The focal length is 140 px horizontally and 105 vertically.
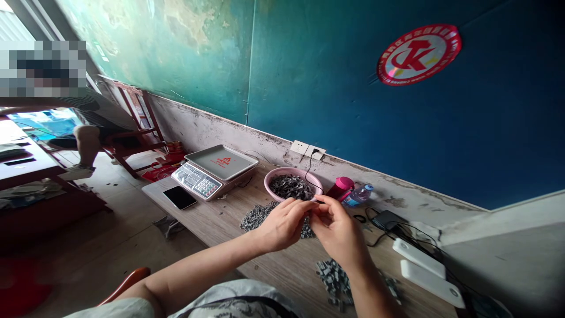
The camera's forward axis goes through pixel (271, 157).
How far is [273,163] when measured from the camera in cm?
95.1

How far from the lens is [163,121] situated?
1.524 m

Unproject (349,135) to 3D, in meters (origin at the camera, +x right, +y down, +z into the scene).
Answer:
(0.330, -0.125, 0.589)

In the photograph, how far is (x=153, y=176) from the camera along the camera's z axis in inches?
46.17

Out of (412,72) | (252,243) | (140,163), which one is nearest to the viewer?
(252,243)

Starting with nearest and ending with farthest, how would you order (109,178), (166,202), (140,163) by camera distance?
(166,202)
(109,178)
(140,163)

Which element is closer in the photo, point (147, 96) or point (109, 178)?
point (147, 96)

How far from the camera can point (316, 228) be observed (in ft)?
0.700

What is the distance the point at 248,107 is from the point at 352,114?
523 mm

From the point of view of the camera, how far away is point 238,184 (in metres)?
0.725

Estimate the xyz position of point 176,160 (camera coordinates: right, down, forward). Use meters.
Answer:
(-1.127, 0.032, 1.647)

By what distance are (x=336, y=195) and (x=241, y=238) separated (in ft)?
2.040

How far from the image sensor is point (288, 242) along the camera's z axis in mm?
215

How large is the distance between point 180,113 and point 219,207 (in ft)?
3.751

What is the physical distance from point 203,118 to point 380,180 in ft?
4.118

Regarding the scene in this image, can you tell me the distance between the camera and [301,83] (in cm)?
55.5

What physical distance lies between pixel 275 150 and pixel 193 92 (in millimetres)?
751

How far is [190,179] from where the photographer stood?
26.96 inches

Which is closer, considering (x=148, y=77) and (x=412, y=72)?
(x=412, y=72)

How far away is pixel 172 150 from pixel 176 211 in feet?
4.669

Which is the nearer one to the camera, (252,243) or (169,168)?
(252,243)

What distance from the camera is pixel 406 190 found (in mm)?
616

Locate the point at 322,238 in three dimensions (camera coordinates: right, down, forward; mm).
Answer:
(73, 155, 202)
